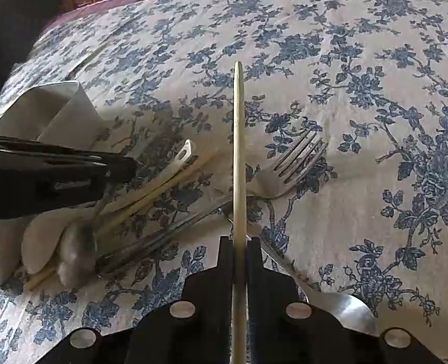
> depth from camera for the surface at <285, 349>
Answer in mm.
71
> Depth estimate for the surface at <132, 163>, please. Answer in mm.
227
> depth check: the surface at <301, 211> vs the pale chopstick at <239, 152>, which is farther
surface at <301, 211>
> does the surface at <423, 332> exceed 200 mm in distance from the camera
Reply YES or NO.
NO
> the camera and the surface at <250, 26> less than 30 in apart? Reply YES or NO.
YES
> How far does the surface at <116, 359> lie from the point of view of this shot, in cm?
6.9
